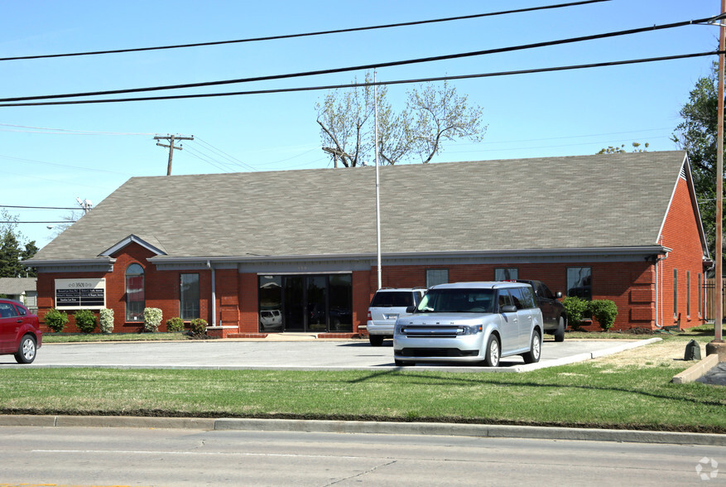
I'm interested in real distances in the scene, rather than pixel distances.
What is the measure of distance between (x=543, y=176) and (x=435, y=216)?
5.79 m

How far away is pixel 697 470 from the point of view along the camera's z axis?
970 cm

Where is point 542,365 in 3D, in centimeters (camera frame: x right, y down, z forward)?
(390, 265, 1892)

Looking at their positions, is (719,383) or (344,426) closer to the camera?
(344,426)

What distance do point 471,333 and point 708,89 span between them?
39.0 m

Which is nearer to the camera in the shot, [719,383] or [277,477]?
[277,477]

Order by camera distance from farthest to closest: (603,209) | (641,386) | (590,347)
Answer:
(603,209) > (590,347) > (641,386)

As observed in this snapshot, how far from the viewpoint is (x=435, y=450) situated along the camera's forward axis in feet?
36.7

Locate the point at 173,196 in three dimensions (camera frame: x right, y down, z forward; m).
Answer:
(-9.74, -2.40, 44.81)

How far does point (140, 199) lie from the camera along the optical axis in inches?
1775

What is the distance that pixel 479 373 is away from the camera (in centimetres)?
1759

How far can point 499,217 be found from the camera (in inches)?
1463

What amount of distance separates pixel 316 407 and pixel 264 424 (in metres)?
0.95

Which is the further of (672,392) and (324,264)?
(324,264)

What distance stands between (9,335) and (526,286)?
13265 mm

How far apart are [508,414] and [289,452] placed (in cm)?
346

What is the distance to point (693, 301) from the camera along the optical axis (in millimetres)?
41781

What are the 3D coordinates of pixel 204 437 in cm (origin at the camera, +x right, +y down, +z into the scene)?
(-228, 280, 1259)

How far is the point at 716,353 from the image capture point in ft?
67.3

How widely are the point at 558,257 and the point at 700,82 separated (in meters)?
23.6

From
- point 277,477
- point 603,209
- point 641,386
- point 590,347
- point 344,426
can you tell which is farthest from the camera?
point 603,209

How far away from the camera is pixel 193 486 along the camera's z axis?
8.96m

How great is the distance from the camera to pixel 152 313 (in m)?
38.2
